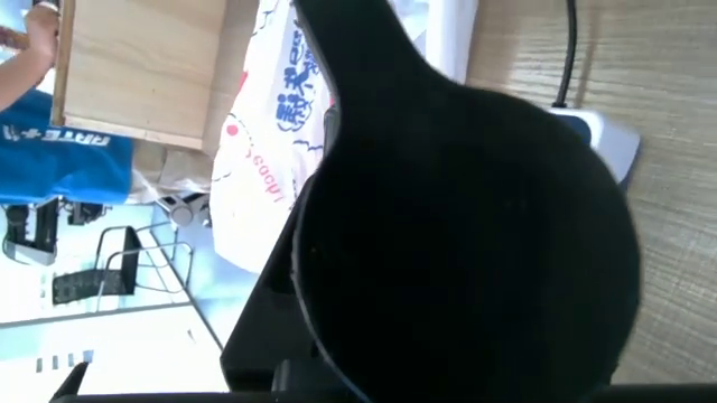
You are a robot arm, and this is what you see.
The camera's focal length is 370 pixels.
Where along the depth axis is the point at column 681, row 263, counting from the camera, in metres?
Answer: ~0.199 m
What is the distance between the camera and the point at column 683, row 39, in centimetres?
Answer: ~21.2 cm
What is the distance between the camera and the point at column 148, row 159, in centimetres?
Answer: ~96.8 cm
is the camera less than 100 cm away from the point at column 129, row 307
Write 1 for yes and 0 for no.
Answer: 0
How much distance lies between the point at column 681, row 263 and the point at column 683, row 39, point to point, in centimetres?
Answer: ~12.9 cm
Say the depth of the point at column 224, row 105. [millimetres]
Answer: ~719 mm
